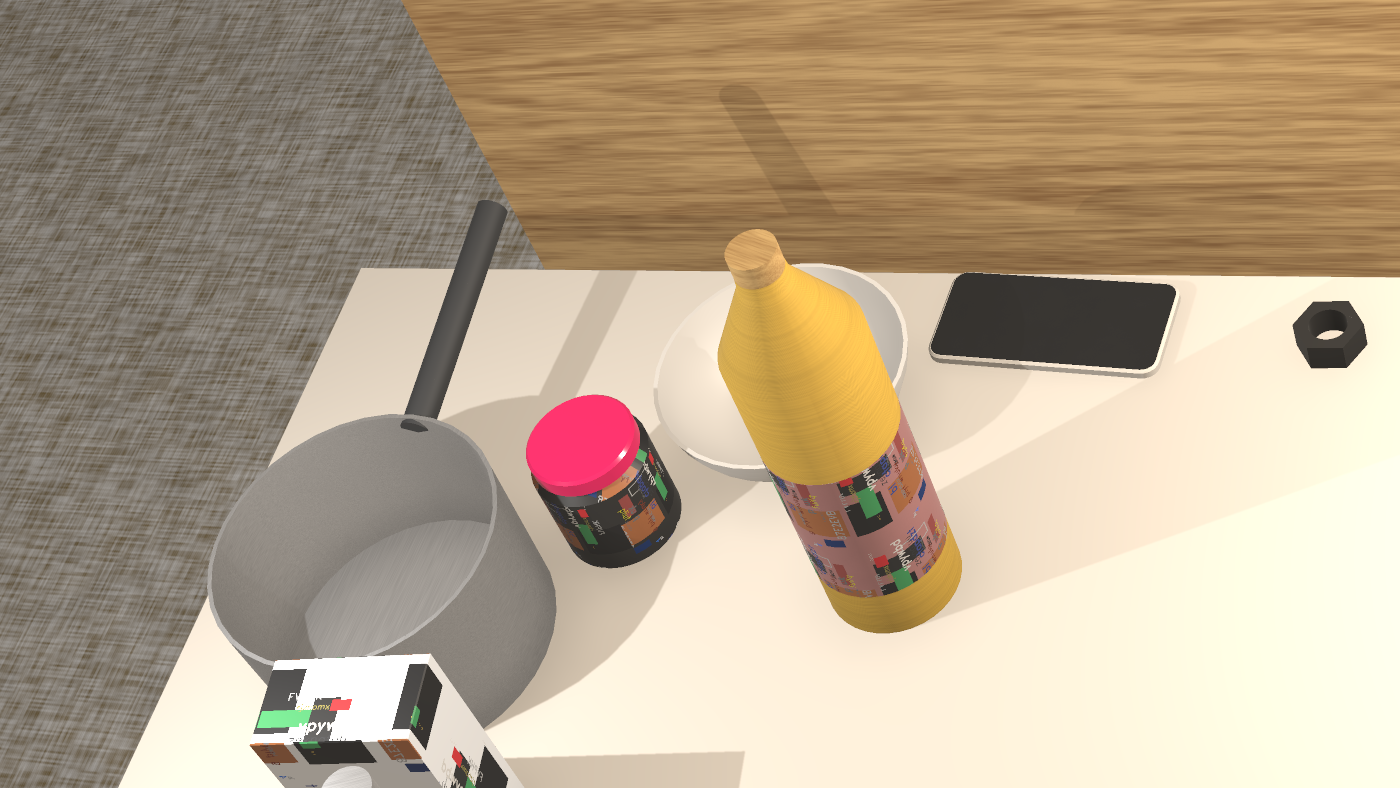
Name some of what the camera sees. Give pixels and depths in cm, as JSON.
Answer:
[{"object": "pot", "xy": [392, 537], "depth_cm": 174.8}, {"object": "phone", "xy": [1056, 324], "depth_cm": 167.6}]

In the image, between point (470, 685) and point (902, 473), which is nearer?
point (902, 473)

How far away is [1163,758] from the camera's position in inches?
57.22

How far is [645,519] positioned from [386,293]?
1.237 ft

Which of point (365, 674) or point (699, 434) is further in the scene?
point (699, 434)

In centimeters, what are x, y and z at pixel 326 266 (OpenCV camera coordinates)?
(-48.1, -16.4, 324.8)

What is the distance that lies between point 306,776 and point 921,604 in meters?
0.387

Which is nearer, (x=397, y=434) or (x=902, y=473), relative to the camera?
(x=902, y=473)

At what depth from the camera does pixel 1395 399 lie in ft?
5.125

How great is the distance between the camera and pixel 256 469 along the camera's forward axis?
305.0cm

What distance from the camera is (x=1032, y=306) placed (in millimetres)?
1693

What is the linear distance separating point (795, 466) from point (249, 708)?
1.529ft

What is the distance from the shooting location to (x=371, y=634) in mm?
1698

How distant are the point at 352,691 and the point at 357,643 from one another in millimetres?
246

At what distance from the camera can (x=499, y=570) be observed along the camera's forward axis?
1.580 metres

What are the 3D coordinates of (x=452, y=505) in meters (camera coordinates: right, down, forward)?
(-0.169, 0.076, 1.726)

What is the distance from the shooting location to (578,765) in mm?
1580

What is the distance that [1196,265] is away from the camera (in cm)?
199.3
